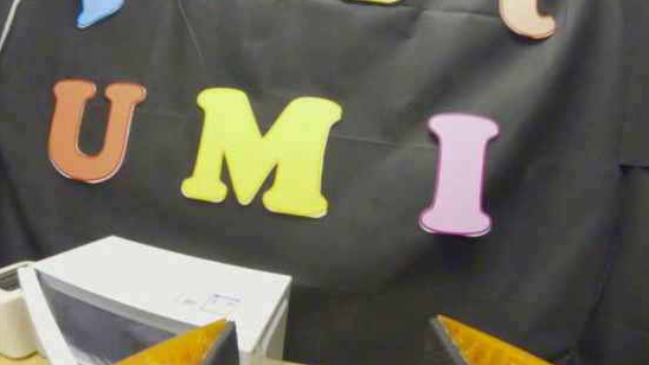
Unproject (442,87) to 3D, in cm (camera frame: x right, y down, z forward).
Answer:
(27.9, -25.6, 84.3)

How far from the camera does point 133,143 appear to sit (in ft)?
2.87

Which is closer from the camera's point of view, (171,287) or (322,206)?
(171,287)

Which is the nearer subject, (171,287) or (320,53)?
(171,287)

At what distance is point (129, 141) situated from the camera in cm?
87.6

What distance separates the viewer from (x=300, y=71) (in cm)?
87.7

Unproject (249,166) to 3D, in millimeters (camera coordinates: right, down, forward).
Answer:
(-179, -43, 889)

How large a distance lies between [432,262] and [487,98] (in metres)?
0.46

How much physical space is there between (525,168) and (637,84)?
455mm

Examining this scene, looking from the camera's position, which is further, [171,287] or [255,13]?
[255,13]

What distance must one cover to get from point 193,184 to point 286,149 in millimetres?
250

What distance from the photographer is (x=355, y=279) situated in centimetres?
86.7

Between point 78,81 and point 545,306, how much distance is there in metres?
1.41

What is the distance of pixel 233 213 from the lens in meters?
0.89

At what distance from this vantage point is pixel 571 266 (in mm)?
806

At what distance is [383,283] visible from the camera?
0.86m

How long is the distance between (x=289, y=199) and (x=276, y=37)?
458 mm

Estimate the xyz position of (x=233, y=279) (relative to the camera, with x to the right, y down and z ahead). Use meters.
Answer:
(-0.167, 0.202, 0.666)

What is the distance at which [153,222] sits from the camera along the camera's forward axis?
0.89 metres

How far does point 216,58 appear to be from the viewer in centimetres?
89.1

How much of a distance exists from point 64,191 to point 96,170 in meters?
0.13
